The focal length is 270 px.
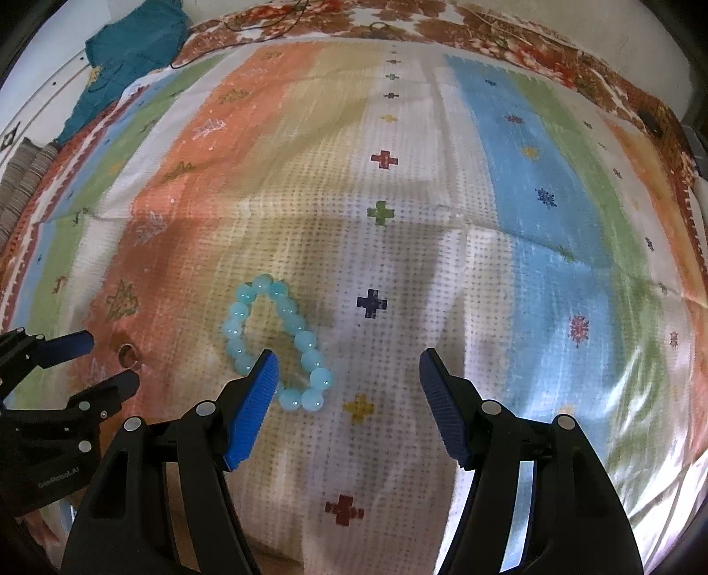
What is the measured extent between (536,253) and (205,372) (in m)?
0.220

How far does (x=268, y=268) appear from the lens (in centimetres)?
15.9

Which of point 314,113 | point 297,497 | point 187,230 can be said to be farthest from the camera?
point 314,113

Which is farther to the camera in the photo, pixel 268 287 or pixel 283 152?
pixel 283 152

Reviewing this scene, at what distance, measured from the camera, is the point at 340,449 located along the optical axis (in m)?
0.120

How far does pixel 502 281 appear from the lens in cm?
14.4

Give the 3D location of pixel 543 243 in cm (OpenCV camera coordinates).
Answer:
(13.6, -3.3, 15.9)

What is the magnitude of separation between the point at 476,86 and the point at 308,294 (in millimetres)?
338

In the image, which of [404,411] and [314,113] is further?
[314,113]

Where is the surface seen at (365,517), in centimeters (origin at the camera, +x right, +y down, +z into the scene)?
(0.6, 11.6, 10.3)

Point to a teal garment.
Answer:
(128, 48)

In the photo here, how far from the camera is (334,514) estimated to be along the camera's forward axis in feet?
0.346

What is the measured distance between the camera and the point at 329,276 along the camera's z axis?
15.5 cm

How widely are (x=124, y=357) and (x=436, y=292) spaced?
21.4 cm

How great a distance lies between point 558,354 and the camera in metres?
0.129

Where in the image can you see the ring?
(128, 354)

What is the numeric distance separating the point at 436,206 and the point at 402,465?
0.502ft

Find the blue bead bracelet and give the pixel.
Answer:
[275,345]

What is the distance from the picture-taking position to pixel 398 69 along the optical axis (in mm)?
263

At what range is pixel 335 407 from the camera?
0.128 m
